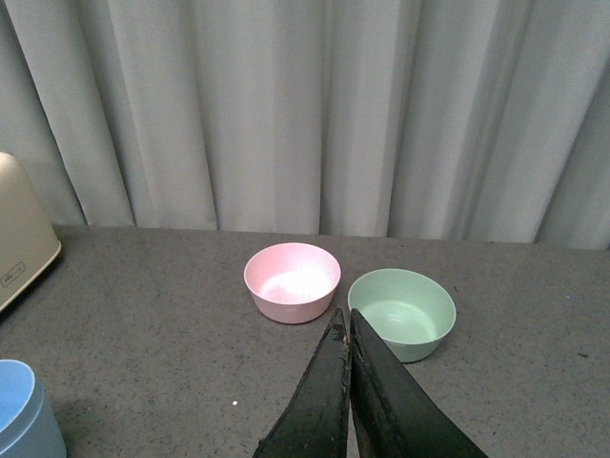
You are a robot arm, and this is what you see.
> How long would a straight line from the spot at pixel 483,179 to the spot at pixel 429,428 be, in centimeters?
Approximately 62.3 centimeters.
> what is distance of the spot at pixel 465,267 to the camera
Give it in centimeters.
Approximately 55.6 centimeters.
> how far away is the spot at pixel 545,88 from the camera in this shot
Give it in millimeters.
Approximately 511 millimeters.
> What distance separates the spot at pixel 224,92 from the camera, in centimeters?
Approximately 51.8 centimeters.
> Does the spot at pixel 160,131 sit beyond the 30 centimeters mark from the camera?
Yep.
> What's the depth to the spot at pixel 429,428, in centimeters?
Approximately 6.2 centimeters.
